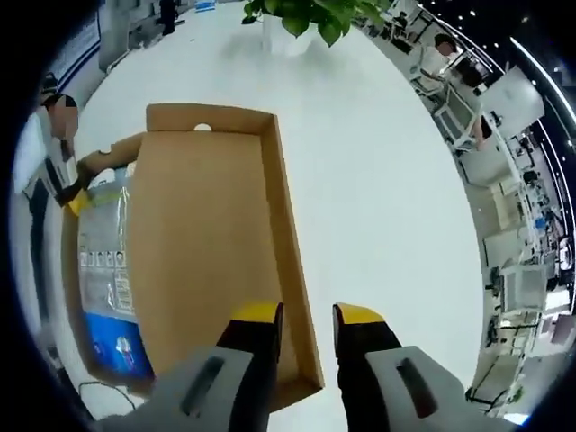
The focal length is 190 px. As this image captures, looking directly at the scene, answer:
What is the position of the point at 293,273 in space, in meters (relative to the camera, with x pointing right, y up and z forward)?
(-0.005, -0.048, 0.166)

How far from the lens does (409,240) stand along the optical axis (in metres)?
0.294

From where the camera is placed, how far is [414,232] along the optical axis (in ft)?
0.992

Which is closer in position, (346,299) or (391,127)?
(346,299)

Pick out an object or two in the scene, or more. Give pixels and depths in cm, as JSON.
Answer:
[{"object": "lid", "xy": [202, 270], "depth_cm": 15.5}]

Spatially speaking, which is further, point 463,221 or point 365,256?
point 463,221

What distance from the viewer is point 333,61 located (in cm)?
44.5

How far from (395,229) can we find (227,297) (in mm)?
273

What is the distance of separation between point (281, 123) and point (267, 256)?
23.6 cm

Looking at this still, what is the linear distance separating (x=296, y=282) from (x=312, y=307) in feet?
0.283

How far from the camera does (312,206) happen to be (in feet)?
0.878

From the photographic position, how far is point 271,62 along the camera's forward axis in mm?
369

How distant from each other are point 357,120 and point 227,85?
29.3 centimetres

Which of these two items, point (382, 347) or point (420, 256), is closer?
point (382, 347)

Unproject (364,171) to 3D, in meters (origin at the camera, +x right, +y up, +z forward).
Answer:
(0.115, 0.084, 0.313)

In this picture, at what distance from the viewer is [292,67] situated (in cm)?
37.7

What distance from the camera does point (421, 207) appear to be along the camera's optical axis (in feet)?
1.074

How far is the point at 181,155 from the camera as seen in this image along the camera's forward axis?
16.9 centimetres
